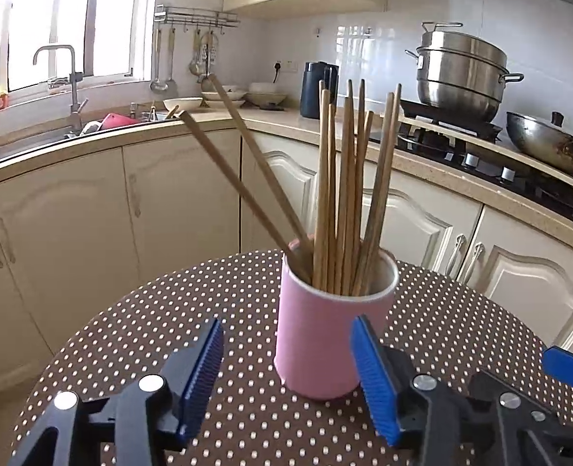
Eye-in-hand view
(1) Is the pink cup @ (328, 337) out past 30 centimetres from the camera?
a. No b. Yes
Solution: a
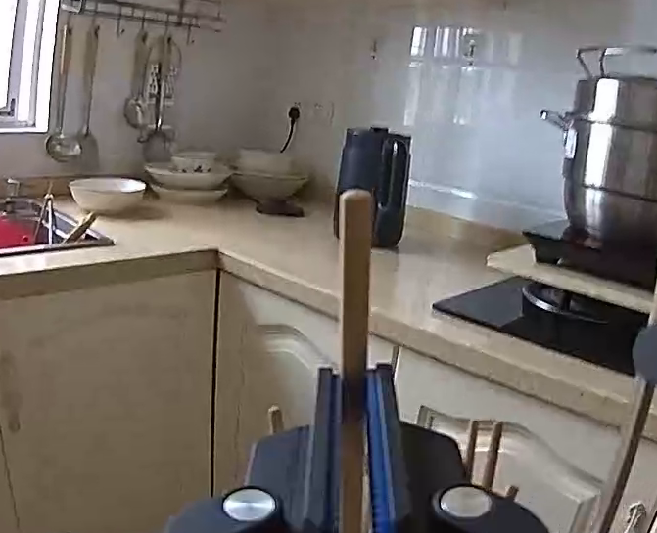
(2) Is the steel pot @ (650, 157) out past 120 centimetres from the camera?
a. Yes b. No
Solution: b
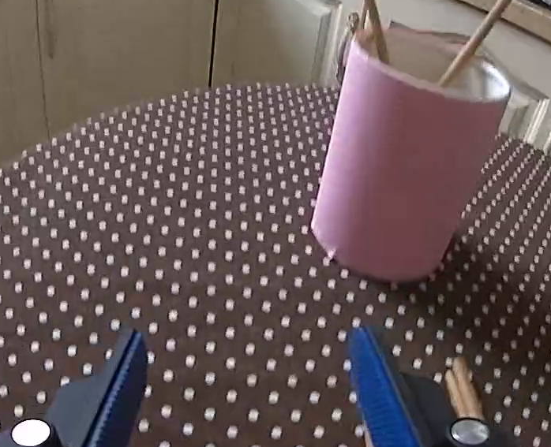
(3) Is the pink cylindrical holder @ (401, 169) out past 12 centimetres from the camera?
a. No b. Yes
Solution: b
